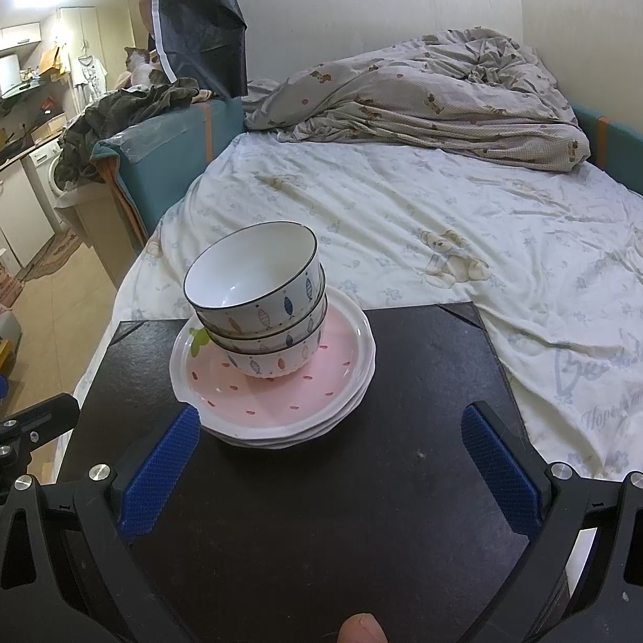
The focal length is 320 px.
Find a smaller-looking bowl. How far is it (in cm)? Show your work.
Location: (271, 365)
Edge pixels: (237, 367), (321, 339)
Apparent size = √((321 − 237)² + (367 − 339)²) = 89 px
Physical size ≈ 7.5 cm
Distance = focal length × physical size ÷ apparent size = 320 × 7.5 ÷ 89 = 27.0 cm
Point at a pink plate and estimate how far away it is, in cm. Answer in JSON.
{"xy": [243, 407], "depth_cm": 27.1}
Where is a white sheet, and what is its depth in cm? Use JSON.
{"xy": [543, 262], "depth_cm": 40.0}
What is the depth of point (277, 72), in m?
1.18
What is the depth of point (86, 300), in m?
1.21
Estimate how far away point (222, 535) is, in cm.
20.3
